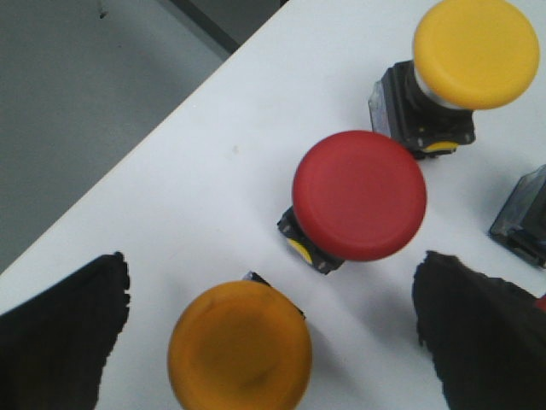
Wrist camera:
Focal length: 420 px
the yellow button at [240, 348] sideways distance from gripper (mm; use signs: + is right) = -8
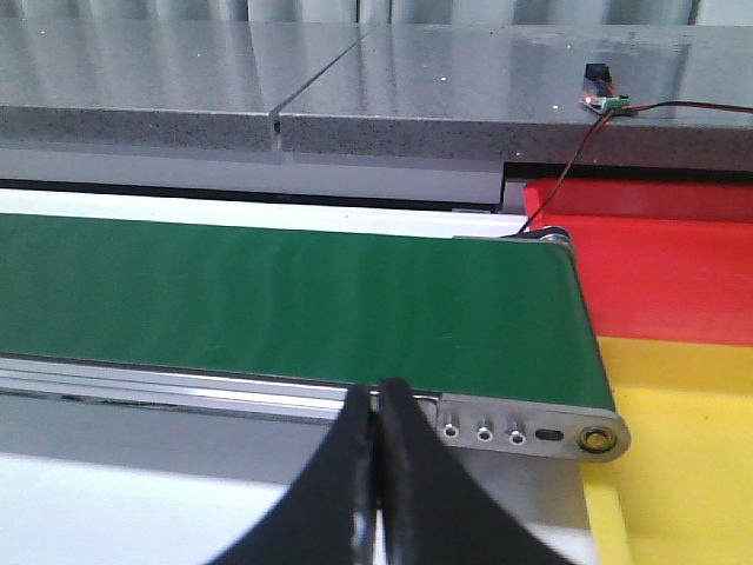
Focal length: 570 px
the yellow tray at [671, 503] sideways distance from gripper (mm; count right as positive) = 141
